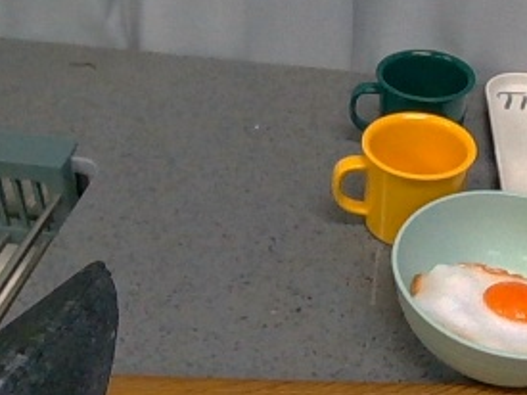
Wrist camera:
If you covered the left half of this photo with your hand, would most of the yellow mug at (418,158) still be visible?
Yes.

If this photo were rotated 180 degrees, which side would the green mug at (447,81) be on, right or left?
Left.

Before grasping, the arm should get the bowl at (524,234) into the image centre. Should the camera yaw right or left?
Right.

